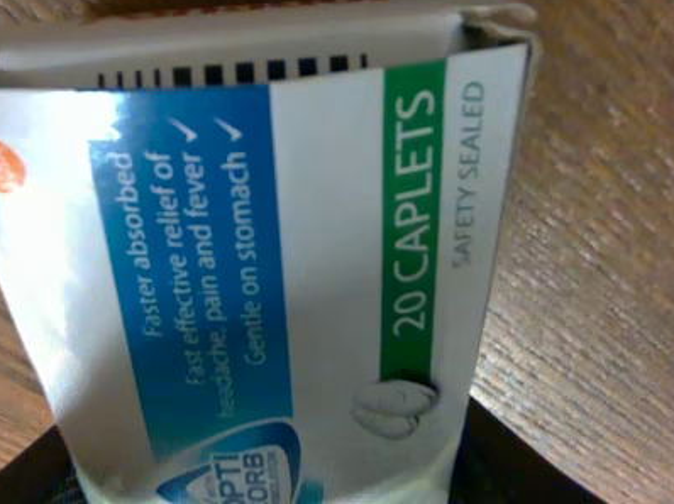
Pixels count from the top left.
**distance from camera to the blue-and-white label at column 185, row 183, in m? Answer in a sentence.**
The blue-and-white label at column 185, row 183 has a depth from the camera of 0.049 m.

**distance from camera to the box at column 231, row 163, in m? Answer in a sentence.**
The box at column 231, row 163 has a depth from the camera of 0.048 m.

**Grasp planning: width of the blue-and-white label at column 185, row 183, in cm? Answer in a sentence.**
The width across the blue-and-white label at column 185, row 183 works out to 1.6 cm.

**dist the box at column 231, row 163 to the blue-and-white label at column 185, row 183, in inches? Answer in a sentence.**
As the crow flies, the box at column 231, row 163 to the blue-and-white label at column 185, row 183 is 0.2 in.

